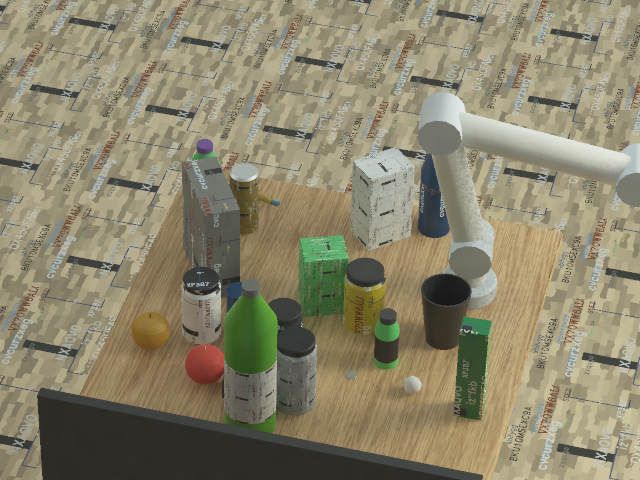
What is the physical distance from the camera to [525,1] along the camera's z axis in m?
6.76

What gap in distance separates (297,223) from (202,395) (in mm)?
495

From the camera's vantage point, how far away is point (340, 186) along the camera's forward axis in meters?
6.17

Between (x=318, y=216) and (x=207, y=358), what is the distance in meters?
0.51

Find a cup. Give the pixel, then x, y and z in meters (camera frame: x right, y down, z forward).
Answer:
[444, 309], at (0.215, 0.120, 4.598)

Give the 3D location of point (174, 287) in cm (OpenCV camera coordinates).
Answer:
(-26.2, 8.6, 478.9)

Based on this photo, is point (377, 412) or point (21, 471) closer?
point (377, 412)

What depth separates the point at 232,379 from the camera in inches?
173.74

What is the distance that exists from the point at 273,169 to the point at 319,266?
5.135 feet

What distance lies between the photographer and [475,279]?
15.551ft

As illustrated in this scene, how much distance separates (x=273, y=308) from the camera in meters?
4.60

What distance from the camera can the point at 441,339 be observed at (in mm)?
4656

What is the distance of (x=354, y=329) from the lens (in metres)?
4.69

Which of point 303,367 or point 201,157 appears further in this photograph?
point 201,157

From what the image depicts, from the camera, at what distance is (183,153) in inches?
246.01

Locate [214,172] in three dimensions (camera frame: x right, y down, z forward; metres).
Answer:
(-0.188, -0.120, 4.727)

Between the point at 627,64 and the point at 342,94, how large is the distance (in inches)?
28.31

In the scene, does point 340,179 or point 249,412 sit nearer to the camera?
point 249,412
